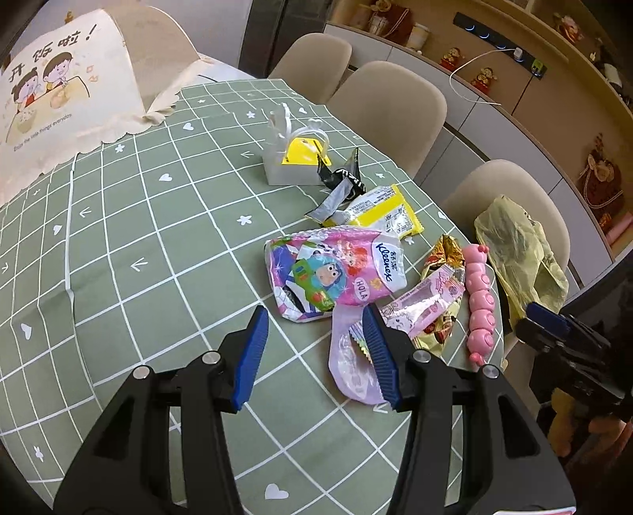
Looking at the gripper camera image, is the pink Kleenex pack located at (319, 269) wider than 30 mm? Return JSON.

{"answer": true}

For a robot that picked up the pink caterpillar toy located at (480, 342), which way would it carry it to reach the pink Kleenex pack located at (319, 269), left or right in the frame? Return JSON.

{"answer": "left"}

The pink caterpillar toy located at (480, 342) is the goal: which vertical direction on screen gets the yellow trash bag located at (522, 249) there? Return JSON.

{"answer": "down"}

